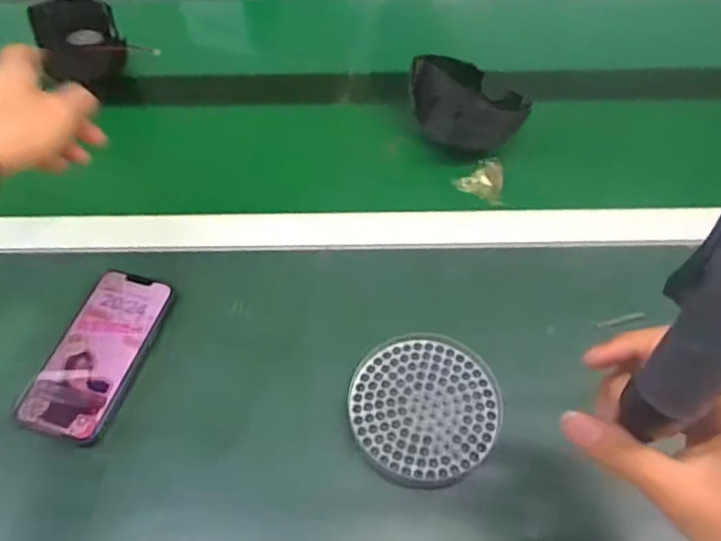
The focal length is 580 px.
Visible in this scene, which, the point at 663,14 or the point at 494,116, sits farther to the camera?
the point at 663,14

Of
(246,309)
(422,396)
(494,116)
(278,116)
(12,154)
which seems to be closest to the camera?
(12,154)

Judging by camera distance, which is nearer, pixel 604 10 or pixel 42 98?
pixel 42 98

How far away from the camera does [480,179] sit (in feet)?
1.933

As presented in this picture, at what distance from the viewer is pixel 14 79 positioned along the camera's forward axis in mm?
394

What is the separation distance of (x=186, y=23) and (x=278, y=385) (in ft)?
2.426

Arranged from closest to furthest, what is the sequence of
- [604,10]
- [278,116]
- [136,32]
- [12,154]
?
[12,154] → [278,116] → [604,10] → [136,32]

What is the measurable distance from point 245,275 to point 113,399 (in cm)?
14.4

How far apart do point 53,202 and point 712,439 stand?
1.900 ft

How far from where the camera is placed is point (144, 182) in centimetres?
61.5

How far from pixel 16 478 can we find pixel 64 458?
33 mm

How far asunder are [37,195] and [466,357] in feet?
1.425

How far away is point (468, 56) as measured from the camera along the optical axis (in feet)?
2.868

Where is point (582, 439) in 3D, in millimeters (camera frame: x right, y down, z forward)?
(110, 84, 285)

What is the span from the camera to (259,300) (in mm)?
509

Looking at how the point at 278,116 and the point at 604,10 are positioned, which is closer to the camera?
the point at 278,116

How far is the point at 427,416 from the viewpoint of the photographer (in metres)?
0.438

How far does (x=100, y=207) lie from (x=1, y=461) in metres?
0.271

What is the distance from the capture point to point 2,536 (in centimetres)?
41.2

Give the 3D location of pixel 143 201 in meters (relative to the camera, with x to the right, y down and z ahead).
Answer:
(-0.233, -0.073, 0.620)

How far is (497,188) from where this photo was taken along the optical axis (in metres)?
0.580

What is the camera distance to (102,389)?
0.454 metres

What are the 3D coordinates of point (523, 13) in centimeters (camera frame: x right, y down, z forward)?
(22.7, -35.8, 80.4)
